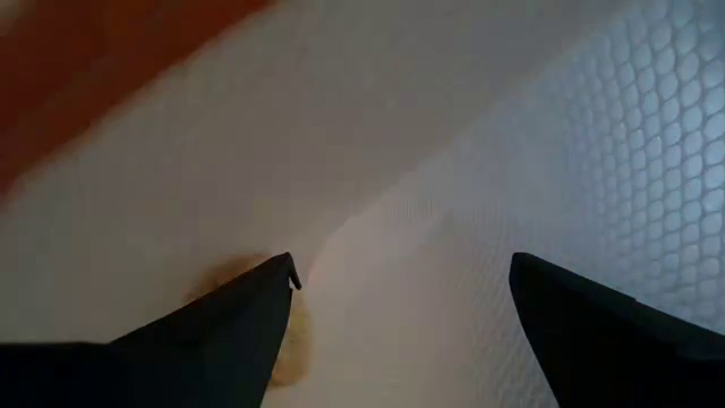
How far do you reckon the surface at <646, 322> is from the surface at <247, 370>? Tell me briefly.

I'd say 77 mm.

What distance is the surface at <261, 290> from the camera at? Tell me briefly.

I'd say 82 mm.

Let me know the depth of the surface at <204, 377>. Tell me briefly.

The camera is 59 mm from the surface at <204, 377>.

depth from camera for the surface at <247, 370>
Tell me briefly.

76 mm from the camera.

